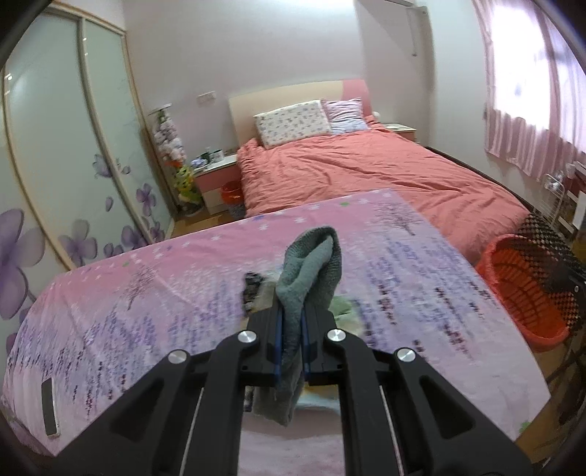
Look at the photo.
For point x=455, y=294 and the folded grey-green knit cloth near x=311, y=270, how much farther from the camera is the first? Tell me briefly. 0.156 m behind.
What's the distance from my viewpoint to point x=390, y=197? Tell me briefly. Its depth is about 0.502 m.
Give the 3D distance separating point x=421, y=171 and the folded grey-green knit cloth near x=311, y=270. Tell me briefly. Just about 1.383 m.
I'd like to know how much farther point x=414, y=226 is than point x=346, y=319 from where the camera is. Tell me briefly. It's 0.169 m farther away.
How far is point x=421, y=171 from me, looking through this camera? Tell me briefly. It's about 1.167 m away.
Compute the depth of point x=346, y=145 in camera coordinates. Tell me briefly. I'd say 1.686 m.
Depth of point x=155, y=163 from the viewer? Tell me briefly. Looks like 1.891 m.
